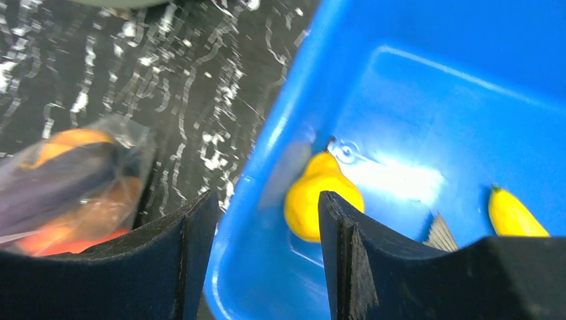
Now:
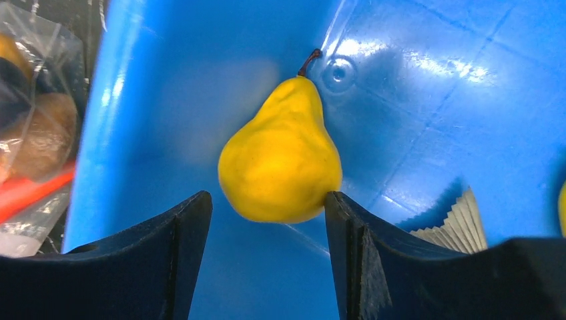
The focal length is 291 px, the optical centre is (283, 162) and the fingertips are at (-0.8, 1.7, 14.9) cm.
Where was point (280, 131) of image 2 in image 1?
[325, 177]
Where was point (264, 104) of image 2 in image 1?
[307, 166]
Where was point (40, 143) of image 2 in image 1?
[114, 207]
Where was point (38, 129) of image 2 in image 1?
[114, 196]
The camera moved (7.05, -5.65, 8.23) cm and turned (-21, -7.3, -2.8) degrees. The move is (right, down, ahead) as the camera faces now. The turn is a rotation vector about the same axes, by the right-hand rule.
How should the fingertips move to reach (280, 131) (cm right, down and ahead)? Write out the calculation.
Same point in image 1: (325, 177)
Lens distortion: small
Corrected for the turn = (325, 177) rotated by (21, 7.3, 2.8) degrees = (369, 69)
Disparity in x = 369 - 280 = 89 px
Pixels from centre = 369 - 283 = 86 px
Depth = (focal length * move right - pixels from centre * move ahead) / disparity = (291 * 7.05 - 86 * 8.23) / 89 = (2051.55 - 707.78) / 89 = 1343.77 / 89 = 15.1 cm
Right of the camera = (x - centre x) * depth / focal length = (280 - 283) * 15.1 / 291 = -0.2 cm
Down from the camera = (y - centre y) * depth / focal length = (131 - 162) * 15.1 / 291 = -1.6 cm
Offset = (right, down, depth) - fingertips = (-0.2, -1.6, 15.1) - (-0.8, 1.7, 14.9) = (0.6, -3.3, 0.2) cm
Would the fingertips close on that exact spot? no
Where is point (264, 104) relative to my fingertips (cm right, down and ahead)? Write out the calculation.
Same point in image 1: (307, 166)
Lens distortion: small
Corrected for the turn = (307, 166) rotated by (21, 7.3, 2.8) degrees = (351, 56)
Disparity in x = 351 - 264 = 87 px
Pixels from centre = 351 - 283 = 68 px
Depth = (focal length * move right - pixels from centre * move ahead) / disparity = (291 * 7.05 - 68 * 8.23) / 87 = (2051.55 - 559.64) / 87 = 1491.91 / 87 = 17.1 cm
Right of the camera = (x - centre x) * depth / focal length = (264 - 283) * 17.1 / 291 = -1.1 cm
Down from the camera = (y - centre y) * depth / focal length = (104 - 162) * 17.1 / 291 = -3.4 cm
Offset = (right, down, depth) - fingertips = (-1.1, -3.4, 17.1) - (-0.8, 1.7, 14.9) = (-0.3, -5.1, 2.2) cm
Would the fingertips close on that exact spot? no
